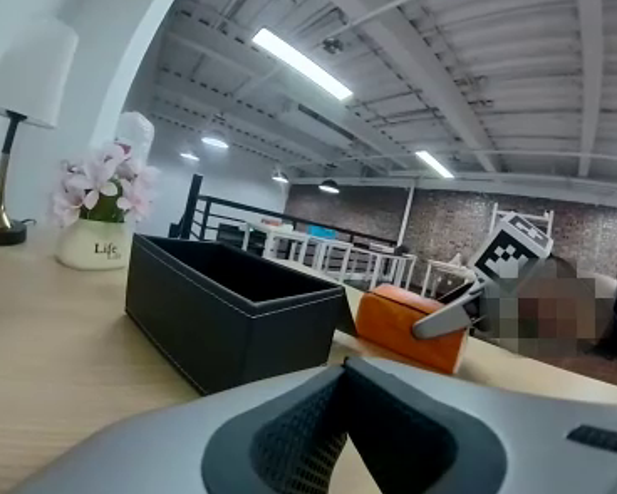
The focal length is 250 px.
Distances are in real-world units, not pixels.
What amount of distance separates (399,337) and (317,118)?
169.51 inches

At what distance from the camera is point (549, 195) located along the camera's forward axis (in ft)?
10.35

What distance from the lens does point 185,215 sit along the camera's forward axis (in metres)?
3.72

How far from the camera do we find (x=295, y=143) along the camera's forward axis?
465.2cm

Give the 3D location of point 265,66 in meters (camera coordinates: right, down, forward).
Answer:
(-0.610, -2.339, 2.866)

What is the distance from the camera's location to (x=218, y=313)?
0.17m

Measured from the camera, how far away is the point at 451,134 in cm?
343.8

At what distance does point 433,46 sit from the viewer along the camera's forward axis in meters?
1.91

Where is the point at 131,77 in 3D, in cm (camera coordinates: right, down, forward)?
(-91.6, -83.2, 101.3)

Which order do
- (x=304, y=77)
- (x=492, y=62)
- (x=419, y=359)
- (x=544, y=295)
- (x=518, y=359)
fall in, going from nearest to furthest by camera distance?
(x=544, y=295) → (x=419, y=359) → (x=518, y=359) → (x=492, y=62) → (x=304, y=77)

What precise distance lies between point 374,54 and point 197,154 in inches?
147.67

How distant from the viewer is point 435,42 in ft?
6.10

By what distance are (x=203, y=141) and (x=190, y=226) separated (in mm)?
1947

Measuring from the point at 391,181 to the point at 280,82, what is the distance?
105.55 inches

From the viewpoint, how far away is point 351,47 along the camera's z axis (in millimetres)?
2306

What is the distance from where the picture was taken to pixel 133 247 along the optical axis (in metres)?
0.25

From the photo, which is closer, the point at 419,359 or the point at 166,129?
the point at 419,359

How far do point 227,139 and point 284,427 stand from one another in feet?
17.62

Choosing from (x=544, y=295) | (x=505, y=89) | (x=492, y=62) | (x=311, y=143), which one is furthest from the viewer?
(x=311, y=143)

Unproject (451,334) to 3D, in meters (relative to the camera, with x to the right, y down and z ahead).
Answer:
(0.176, 0.112, 0.278)

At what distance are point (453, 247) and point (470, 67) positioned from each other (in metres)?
2.98

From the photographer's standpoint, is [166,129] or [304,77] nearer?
[304,77]
